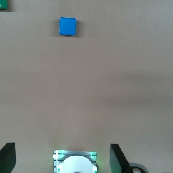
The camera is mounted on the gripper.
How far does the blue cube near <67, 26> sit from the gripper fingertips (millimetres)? 424
